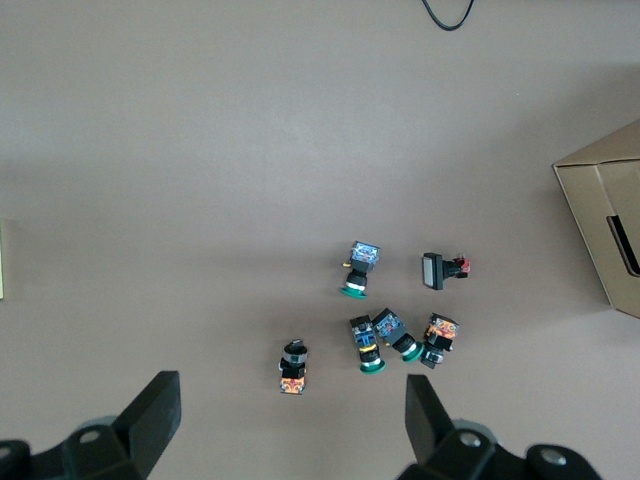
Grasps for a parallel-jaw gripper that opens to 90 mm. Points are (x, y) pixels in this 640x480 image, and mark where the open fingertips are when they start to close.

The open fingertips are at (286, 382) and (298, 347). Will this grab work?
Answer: No

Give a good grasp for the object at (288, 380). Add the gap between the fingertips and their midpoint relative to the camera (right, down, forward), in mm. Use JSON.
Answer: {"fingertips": [[273, 363], [311, 367]], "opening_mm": 58, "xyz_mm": [-45, 186, 582]}

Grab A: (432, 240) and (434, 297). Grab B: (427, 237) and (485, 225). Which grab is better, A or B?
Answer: A

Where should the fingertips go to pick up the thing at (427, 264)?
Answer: [[425, 299], [452, 245]]

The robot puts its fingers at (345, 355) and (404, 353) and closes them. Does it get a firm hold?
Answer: No

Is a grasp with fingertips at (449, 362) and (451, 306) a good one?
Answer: No

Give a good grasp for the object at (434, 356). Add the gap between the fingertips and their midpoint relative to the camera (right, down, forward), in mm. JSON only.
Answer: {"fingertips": [[401, 363], [402, 307]], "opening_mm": 87, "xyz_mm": [120, 142, 580]}

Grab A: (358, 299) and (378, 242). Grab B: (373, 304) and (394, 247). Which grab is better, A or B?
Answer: A

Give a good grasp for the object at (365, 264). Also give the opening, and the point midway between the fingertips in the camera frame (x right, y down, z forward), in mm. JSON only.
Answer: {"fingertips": [[340, 262], [376, 274]], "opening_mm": 55, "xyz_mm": [53, 39, 567]}

